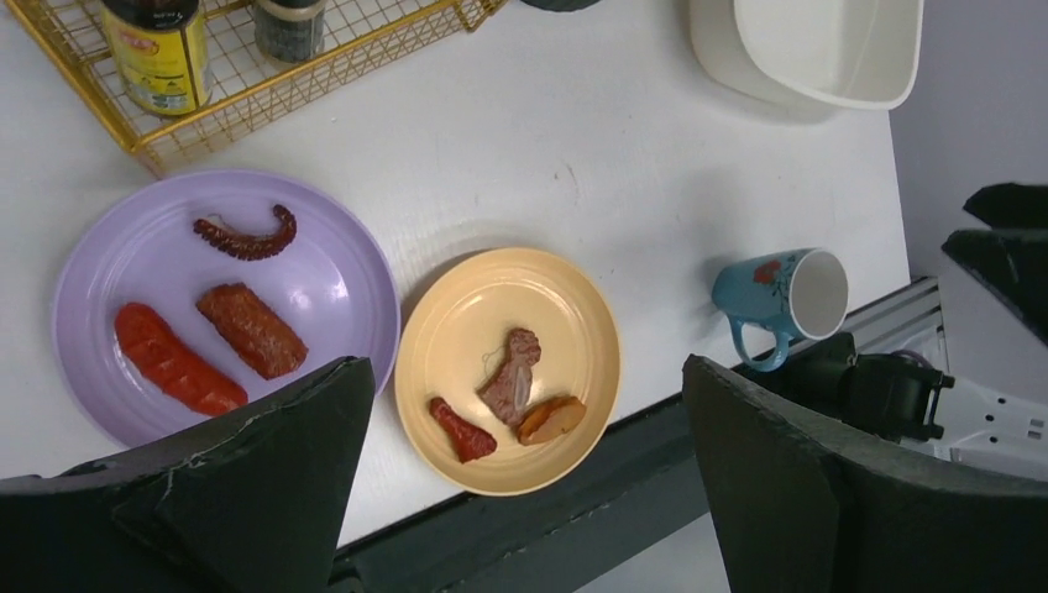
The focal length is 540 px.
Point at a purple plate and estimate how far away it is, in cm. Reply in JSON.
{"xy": [140, 260], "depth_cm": 33.0}
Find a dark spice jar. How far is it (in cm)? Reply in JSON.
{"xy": [299, 37], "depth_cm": 29.5}
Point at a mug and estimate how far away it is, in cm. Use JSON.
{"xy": [780, 290], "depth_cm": 46.6}
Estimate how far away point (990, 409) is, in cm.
46.0
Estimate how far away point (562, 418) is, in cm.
46.0
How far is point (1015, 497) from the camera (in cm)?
4.7
